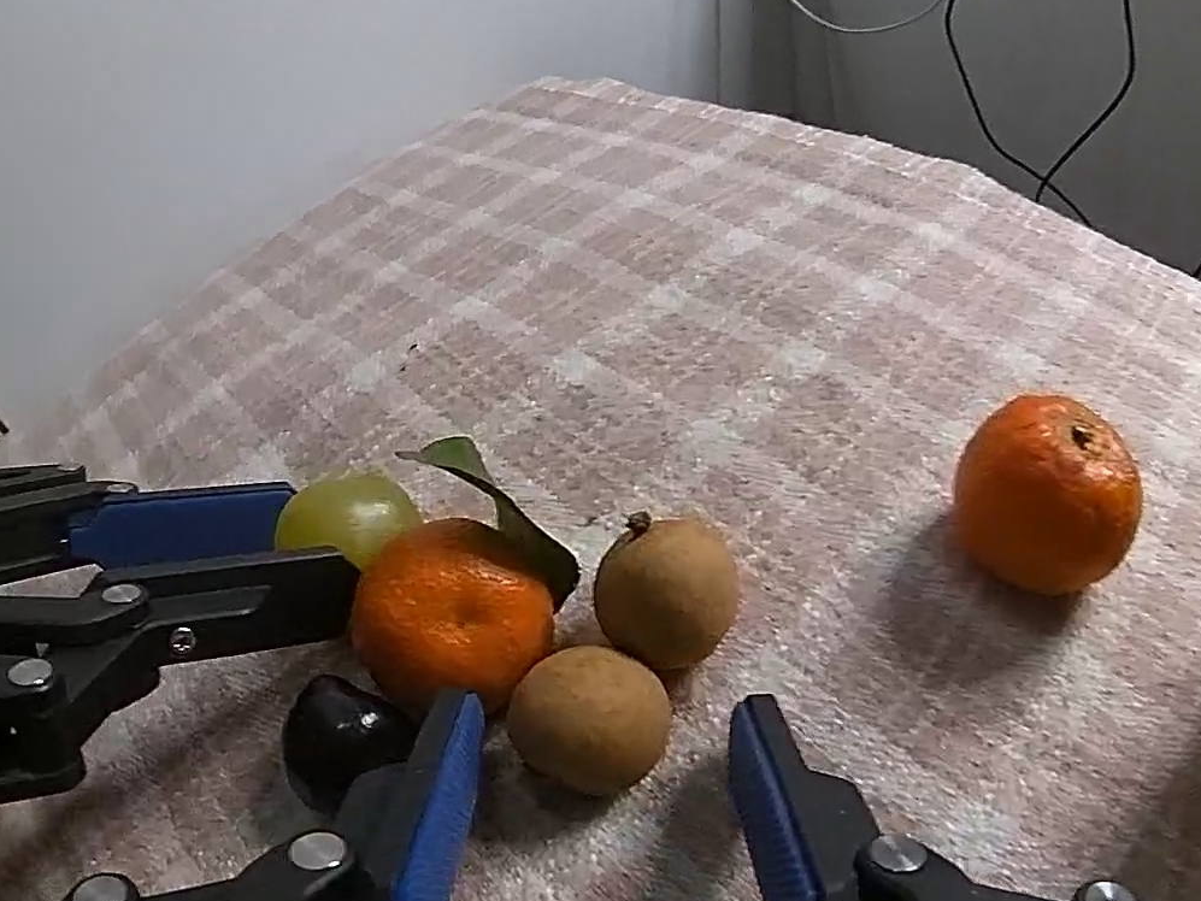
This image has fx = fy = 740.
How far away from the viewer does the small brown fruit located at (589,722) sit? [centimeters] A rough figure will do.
Maybe 11 cm.
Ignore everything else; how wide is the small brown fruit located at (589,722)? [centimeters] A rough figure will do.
Approximately 3 cm.
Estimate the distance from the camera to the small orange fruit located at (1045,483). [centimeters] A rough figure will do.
Around 11 cm.
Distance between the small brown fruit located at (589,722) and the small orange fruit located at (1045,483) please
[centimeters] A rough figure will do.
About 9 cm apart.
